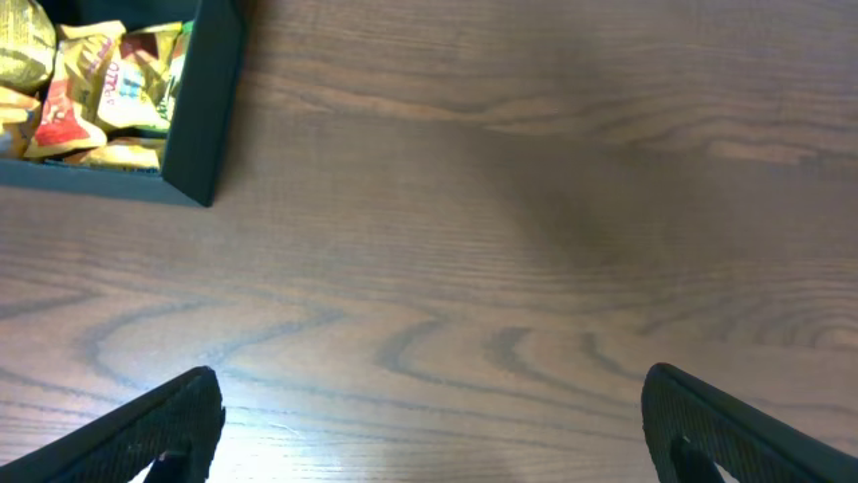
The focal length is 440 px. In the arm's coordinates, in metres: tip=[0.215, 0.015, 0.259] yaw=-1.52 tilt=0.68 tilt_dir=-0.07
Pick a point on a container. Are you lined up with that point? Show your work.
Container: at (182, 183)
Where the gripper would land if lowered straight down: (395, 362)
Offset right in the picture: about -0.161 m
Offset up in the picture: about 0.128 m
Picture right, in the arm's axes = (cos(yaw), sin(yaw)) = (cos(-1.52), sin(-1.52)) = (0.051, -0.999)
Picture up, in the arm's axes = (-sin(yaw), cos(yaw)) = (0.999, 0.051)
Move = offset right * picture right + offset up * picture up = -0.161 * (0.051, -0.999) + 0.128 * (0.999, 0.051) = (0.120, 0.167) m
Target = tip + move = (0.215, 0.015) + (0.120, 0.167) = (0.335, 0.182) m
Length of the move = sqrt(0.120^2 + 0.167^2) = 0.206 m
Lined up (within 0.02 m)? 0.206 >= 0.02, so no
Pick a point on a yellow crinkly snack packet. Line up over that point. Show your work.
Yellow crinkly snack packet: at (67, 132)
Where the gripper would land if lowered straight down: (395, 362)
Offset right in the picture: about -0.258 m
Offset up in the picture: about 0.171 m
Picture right, in the arm's axes = (cos(yaw), sin(yaw)) = (cos(-1.52), sin(-1.52)) = (0.051, -0.999)
Picture up, in the arm's axes = (-sin(yaw), cos(yaw)) = (0.999, 0.051)
Move = offset right * picture right + offset up * picture up = -0.258 * (0.051, -0.999) + 0.171 * (0.999, 0.051) = (0.158, 0.266) m
Target = tip + move = (0.215, 0.015) + (0.158, 0.266) = (0.373, 0.281) m
Length of the move = sqrt(0.158^2 + 0.266^2) = 0.309 m
Lined up before the move (within 0.02 m)? 0.309 >= 0.02, so no
